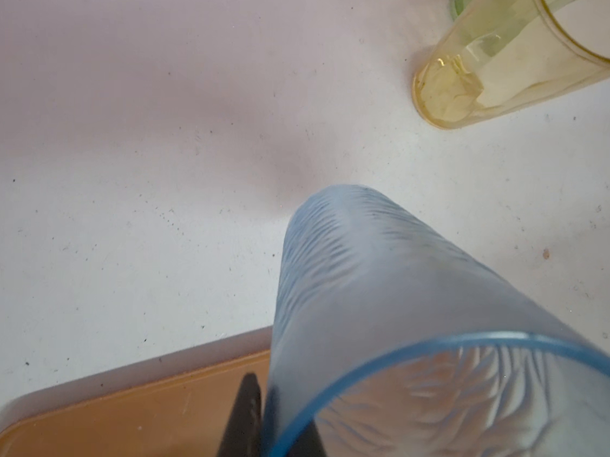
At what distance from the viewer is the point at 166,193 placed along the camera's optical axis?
0.862ft

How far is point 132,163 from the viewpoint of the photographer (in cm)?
25.8

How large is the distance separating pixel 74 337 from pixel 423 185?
0.283m

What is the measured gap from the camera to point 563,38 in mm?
171

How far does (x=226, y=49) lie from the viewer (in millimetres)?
276

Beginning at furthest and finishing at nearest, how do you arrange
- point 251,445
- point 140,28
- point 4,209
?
point 140,28, point 4,209, point 251,445

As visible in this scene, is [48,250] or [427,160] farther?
[427,160]

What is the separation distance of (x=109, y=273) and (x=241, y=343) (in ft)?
0.349

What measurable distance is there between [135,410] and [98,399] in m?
0.026

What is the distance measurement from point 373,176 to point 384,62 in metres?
0.091

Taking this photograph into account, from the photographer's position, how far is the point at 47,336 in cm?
24.4

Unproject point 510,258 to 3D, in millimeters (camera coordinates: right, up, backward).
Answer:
(164, -21, -318)

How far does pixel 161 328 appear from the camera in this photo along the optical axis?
260mm

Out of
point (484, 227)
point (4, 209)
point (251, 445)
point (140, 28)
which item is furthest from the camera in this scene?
point (484, 227)

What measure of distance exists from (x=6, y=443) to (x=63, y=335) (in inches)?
2.71

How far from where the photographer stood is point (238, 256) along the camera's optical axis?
273 millimetres

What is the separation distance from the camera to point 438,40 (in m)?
0.314

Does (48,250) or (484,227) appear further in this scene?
(484,227)

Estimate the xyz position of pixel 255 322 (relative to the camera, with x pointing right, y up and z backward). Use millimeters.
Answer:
(-38, -64, -274)

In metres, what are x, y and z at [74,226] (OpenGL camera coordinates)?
(-0.167, 0.001, -0.249)

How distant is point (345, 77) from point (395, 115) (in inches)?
1.98

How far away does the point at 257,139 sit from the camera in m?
0.278
